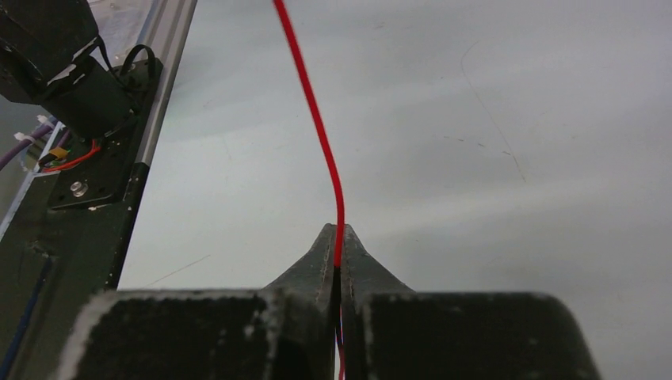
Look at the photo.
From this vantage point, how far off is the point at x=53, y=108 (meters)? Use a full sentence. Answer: The point at x=53, y=108 is at a depth of 0.293 meters.
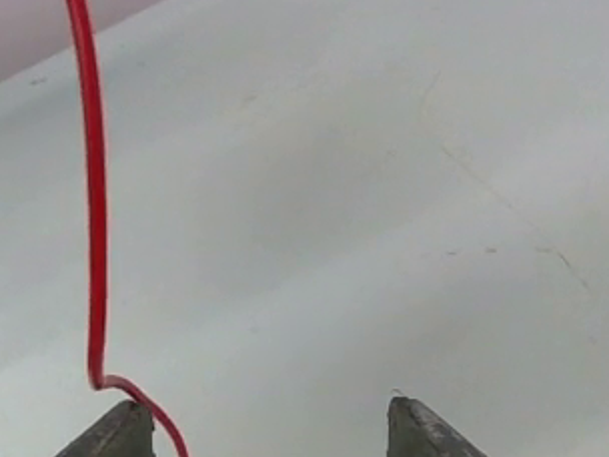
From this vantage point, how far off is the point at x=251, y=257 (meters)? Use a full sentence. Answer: The point at x=251, y=257 is at a depth of 0.378 meters.
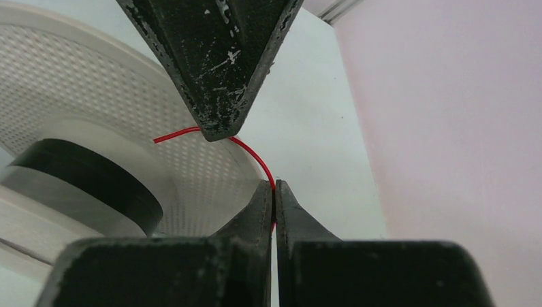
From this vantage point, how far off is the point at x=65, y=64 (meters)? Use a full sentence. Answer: The point at x=65, y=64 is at a depth of 0.136 meters.
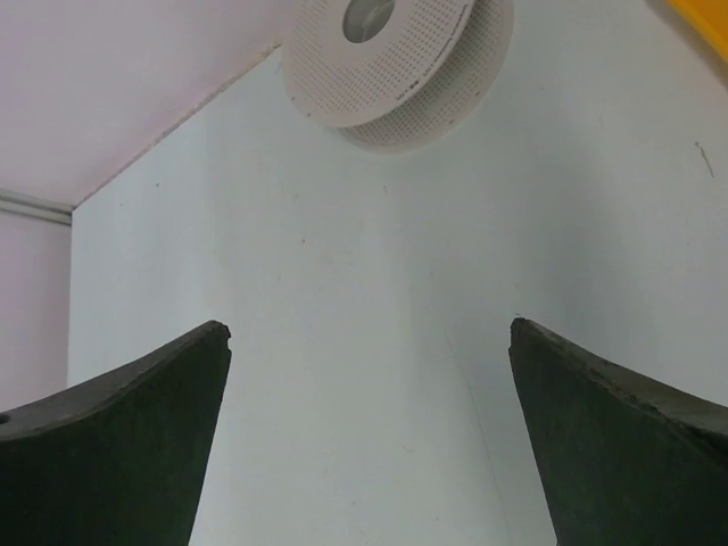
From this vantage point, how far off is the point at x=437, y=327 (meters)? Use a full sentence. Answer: The point at x=437, y=327 is at a depth of 0.387 meters.
